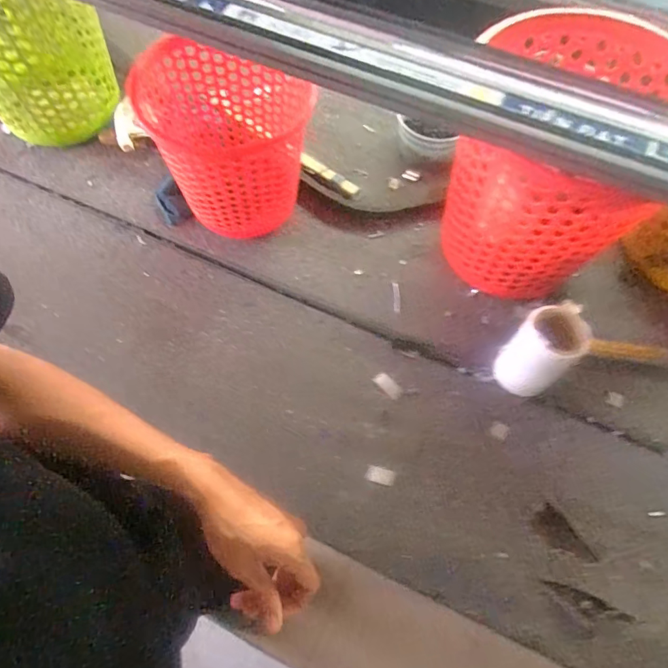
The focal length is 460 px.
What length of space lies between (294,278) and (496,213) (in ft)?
0.887

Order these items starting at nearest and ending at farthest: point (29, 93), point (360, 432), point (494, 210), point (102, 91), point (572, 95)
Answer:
point (572, 95), point (494, 210), point (360, 432), point (29, 93), point (102, 91)

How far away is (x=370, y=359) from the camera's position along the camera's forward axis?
584mm

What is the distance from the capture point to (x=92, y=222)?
2.209 ft

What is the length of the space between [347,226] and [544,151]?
0.318 m

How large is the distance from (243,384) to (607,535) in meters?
0.442

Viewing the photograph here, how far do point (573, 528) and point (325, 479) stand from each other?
0.275 metres

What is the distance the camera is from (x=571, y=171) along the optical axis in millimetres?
391

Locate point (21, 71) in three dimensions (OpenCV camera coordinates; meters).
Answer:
(-0.418, -0.350, 0.608)

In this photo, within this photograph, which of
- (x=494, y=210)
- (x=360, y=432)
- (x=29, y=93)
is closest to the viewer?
(x=494, y=210)

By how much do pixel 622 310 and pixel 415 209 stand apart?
0.309 meters

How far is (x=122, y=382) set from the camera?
0.565 metres

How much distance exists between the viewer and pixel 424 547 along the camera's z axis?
0.486 m

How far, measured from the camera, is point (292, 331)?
0.598 metres

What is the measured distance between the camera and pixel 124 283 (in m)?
0.621

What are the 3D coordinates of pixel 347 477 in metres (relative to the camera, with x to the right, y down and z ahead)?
(0.016, 0.165, 0.521)

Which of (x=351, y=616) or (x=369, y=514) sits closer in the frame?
(x=369, y=514)

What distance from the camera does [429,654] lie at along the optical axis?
1.220 metres

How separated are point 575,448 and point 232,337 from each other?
1.435 ft

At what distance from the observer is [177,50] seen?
1.789 ft

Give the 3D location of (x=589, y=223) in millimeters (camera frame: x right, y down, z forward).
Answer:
(239, -104, 436)

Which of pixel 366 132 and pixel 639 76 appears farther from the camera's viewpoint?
pixel 366 132
